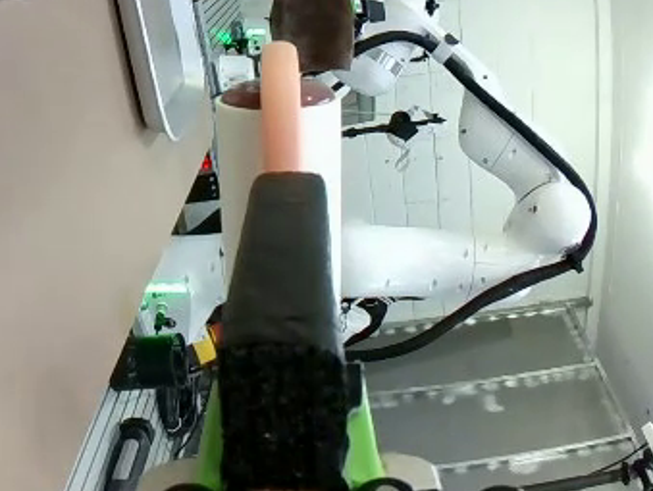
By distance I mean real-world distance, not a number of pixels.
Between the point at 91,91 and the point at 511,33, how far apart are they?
11.367ft

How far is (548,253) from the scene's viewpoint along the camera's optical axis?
3.355 feet

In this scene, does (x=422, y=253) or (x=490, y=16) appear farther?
(x=490, y=16)

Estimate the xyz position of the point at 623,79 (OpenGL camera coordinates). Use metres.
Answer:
(1.620, 0.854, -3.481)

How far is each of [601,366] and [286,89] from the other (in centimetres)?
436.7

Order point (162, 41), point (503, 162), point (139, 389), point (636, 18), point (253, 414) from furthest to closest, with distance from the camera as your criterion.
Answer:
point (636, 18) > point (503, 162) > point (139, 389) > point (162, 41) > point (253, 414)

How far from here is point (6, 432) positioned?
0.391 meters

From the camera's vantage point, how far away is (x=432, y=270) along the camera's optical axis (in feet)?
3.335

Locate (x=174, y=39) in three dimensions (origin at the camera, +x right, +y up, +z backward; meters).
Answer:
(-0.210, 0.288, -0.932)

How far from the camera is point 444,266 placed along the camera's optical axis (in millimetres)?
1018

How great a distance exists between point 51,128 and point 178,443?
2.687ft

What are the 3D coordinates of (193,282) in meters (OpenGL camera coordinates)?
(-0.202, -0.057, -1.059)

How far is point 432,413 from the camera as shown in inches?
154.75

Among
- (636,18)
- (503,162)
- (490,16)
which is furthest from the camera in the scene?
(490,16)

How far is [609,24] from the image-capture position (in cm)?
352.7

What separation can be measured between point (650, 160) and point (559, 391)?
1429mm

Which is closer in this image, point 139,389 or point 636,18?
point 139,389

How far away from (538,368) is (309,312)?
4.302 m

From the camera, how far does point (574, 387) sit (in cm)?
393.0

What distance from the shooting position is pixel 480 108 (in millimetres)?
1083

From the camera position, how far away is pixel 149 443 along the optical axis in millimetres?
964

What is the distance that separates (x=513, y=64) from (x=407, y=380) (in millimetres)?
1952

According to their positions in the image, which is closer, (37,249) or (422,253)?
(37,249)
